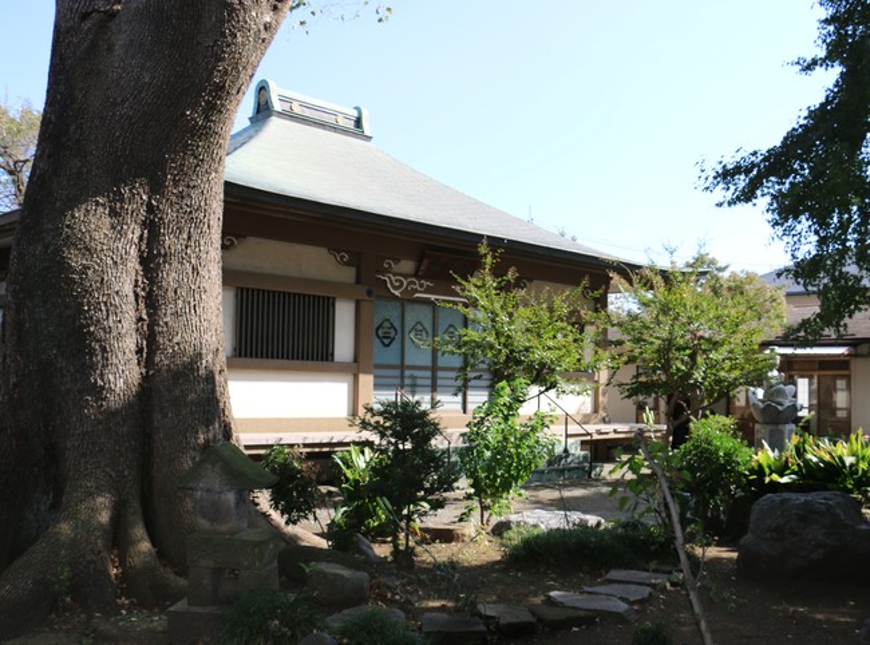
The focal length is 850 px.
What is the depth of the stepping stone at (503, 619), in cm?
544.9
